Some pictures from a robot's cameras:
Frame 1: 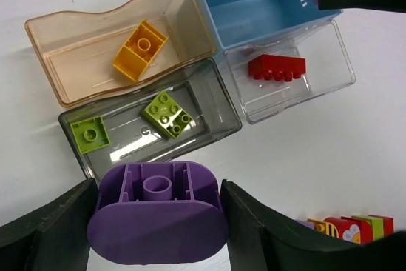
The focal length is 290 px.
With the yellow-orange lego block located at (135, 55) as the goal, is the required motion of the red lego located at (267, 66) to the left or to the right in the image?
left
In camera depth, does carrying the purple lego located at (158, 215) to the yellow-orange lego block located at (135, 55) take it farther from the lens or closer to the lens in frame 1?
farther
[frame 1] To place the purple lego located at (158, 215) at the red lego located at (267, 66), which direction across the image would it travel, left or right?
right
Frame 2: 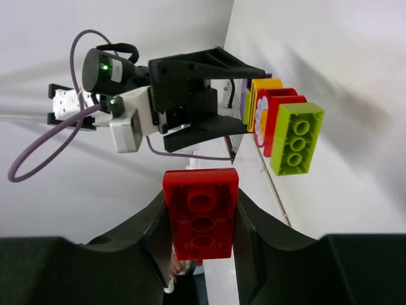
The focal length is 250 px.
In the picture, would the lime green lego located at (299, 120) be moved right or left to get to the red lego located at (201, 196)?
left
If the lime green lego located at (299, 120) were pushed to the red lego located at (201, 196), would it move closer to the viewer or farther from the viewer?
closer
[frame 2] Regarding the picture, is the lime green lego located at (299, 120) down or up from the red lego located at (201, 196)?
up
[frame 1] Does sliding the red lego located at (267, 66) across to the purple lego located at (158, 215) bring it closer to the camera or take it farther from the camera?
closer
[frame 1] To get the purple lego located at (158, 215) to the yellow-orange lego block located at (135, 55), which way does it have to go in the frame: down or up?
up
